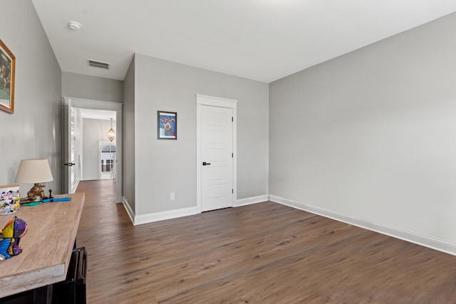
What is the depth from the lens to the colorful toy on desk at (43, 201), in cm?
173.9
